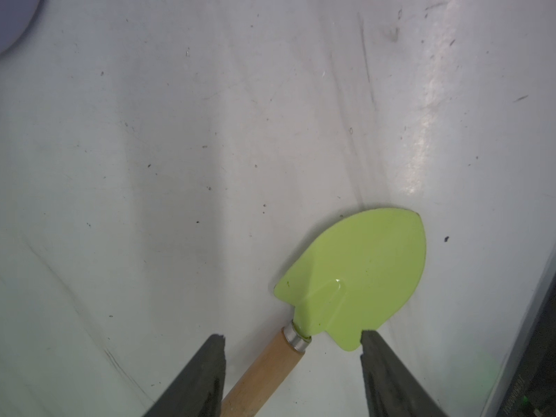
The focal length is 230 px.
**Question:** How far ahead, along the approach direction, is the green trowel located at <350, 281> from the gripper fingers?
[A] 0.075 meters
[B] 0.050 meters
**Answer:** [B] 0.050 meters

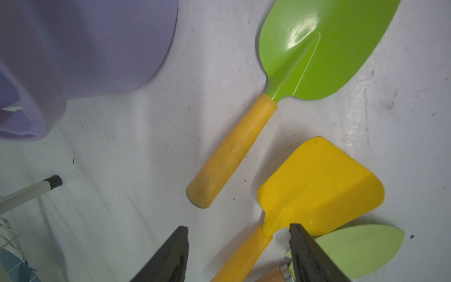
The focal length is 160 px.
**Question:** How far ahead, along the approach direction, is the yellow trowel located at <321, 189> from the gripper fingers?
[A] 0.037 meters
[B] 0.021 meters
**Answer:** [A] 0.037 meters

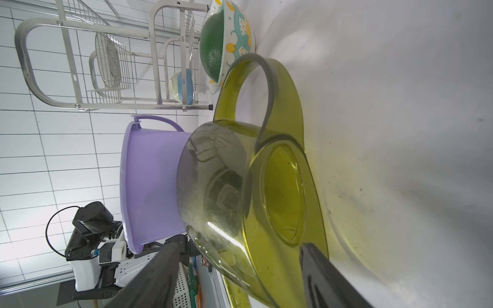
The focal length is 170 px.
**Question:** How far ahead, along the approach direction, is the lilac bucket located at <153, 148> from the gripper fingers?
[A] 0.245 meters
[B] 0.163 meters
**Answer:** [B] 0.163 meters

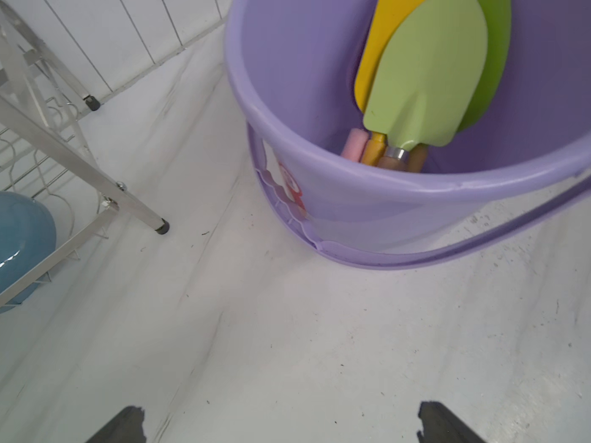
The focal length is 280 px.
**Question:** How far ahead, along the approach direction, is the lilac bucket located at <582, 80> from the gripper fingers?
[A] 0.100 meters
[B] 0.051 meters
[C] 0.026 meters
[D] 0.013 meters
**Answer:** [A] 0.100 meters

